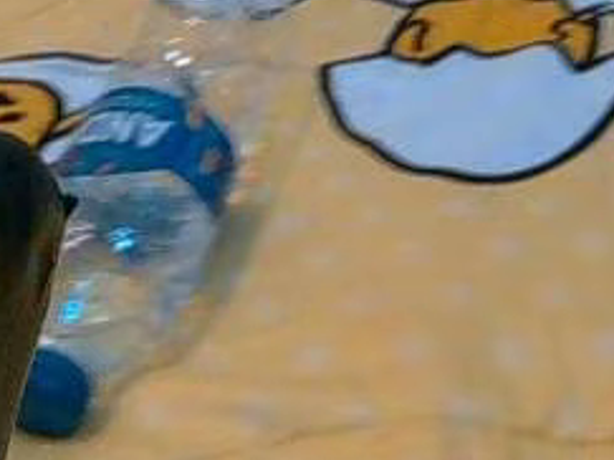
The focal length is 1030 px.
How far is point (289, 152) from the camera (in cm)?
39.1
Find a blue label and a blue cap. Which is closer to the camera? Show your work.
Blue label: pixel (140, 127), depth: about 33.3 cm
Blue cap: pixel (54, 403), depth: about 28.3 cm
Compare the depths: 28.3 < 33.3
Closer to the camera: blue cap
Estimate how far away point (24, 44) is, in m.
0.48
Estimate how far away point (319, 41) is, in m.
0.47
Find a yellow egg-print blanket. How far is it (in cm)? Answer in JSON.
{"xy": [466, 456], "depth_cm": 27.4}
